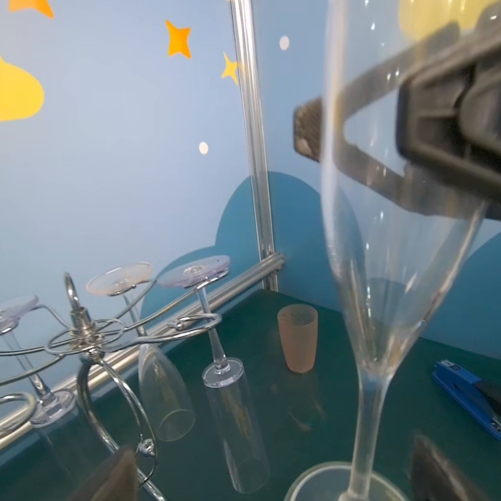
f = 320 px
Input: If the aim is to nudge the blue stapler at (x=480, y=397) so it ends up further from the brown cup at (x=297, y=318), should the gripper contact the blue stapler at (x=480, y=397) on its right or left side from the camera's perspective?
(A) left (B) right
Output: A
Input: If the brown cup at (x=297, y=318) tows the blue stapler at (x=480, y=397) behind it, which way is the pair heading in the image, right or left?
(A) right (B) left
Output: B
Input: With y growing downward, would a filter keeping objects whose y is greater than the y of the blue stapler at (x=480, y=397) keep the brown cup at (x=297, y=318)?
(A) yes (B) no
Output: B
